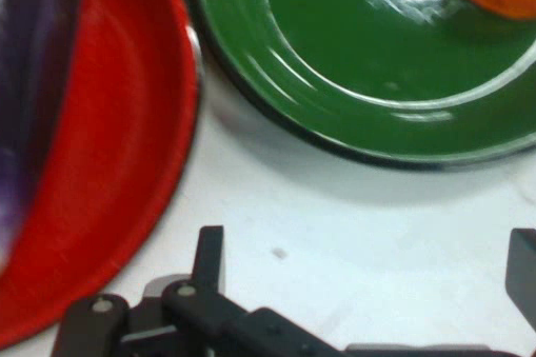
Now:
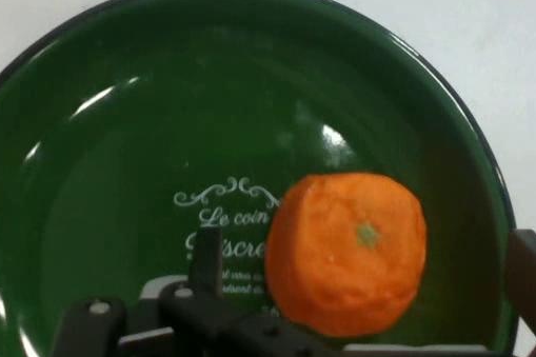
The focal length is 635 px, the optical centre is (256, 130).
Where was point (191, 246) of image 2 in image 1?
out of view
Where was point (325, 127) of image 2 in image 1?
out of view
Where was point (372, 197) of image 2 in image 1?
out of view
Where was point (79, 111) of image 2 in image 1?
out of view
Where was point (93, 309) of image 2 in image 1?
on the gripper
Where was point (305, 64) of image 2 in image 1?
out of view
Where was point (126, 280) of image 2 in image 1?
out of view
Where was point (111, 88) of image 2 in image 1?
out of view
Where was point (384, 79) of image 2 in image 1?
out of view
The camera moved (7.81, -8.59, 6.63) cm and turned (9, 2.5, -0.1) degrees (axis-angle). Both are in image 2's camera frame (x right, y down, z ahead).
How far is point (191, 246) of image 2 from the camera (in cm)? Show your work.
Match in image 1: out of view, so can't triangulate
Estimated depth ≈ 26.6 cm
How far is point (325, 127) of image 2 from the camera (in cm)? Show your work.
Match in image 1: out of view, so can't triangulate
Estimated depth ≈ 28.5 cm
